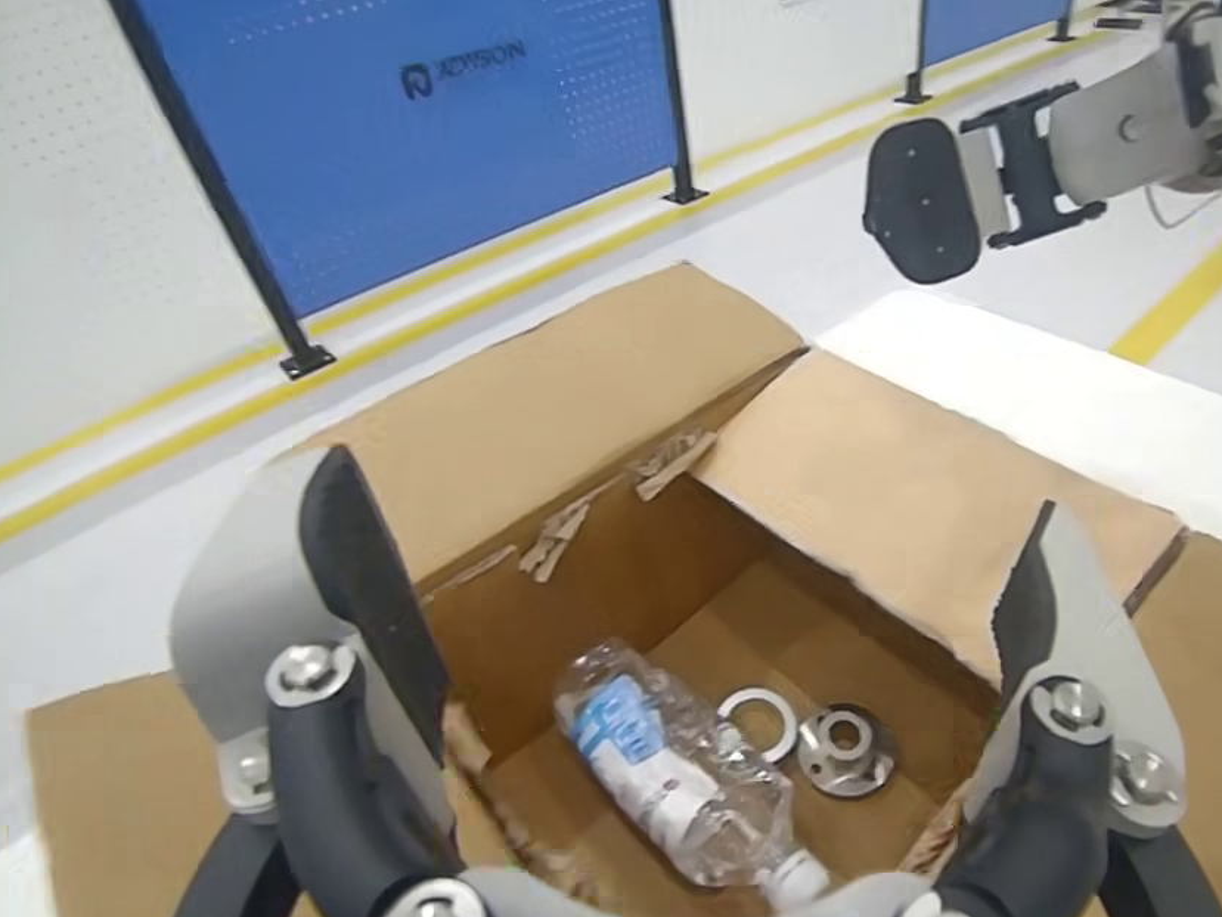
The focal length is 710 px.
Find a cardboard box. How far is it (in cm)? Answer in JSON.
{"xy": [653, 468], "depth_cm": 40.8}
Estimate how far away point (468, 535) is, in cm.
35.6
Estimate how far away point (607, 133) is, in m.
2.345
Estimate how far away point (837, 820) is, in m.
0.388
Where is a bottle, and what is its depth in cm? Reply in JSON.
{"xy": [679, 771], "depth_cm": 36.2}
